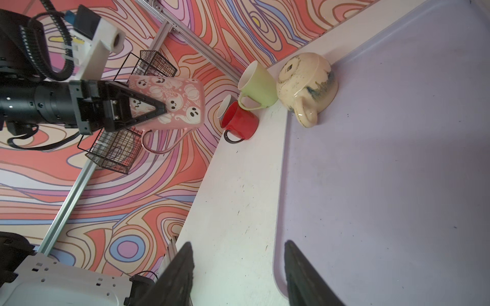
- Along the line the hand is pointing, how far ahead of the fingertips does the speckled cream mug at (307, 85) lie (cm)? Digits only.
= 24.3
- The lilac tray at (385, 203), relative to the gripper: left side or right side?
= right
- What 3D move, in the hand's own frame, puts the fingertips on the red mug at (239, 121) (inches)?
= 0.6 right, then 2.2 down, then 15.9 forward
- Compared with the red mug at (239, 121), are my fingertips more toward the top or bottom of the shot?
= Bottom.
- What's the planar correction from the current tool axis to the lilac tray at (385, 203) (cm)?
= 17.2 right, then 4.7 down
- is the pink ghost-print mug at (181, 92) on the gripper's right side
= Nope.
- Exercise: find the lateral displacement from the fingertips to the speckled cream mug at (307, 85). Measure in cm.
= 12.5 right
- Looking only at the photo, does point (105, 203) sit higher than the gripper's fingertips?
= Yep.
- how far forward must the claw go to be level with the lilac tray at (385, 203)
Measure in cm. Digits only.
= 8.5
